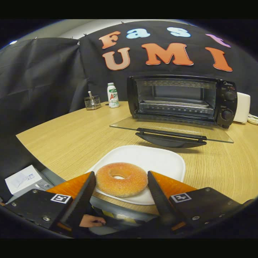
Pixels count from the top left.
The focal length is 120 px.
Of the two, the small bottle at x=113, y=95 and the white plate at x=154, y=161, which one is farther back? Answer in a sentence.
That would be the small bottle.
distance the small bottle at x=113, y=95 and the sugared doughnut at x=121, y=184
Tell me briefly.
About 25.7 inches, straight-line.
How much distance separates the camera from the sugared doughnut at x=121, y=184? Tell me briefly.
Close to 4.9 inches.
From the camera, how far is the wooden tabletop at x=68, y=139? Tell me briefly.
Close to 13.2 inches.
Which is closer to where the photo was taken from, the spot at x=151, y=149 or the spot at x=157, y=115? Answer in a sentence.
It looks like the spot at x=151, y=149 is nearer.
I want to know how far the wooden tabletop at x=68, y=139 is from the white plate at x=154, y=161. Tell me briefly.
~10.9 inches
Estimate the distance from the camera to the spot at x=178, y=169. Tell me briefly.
Somewhere near 6.8 inches.
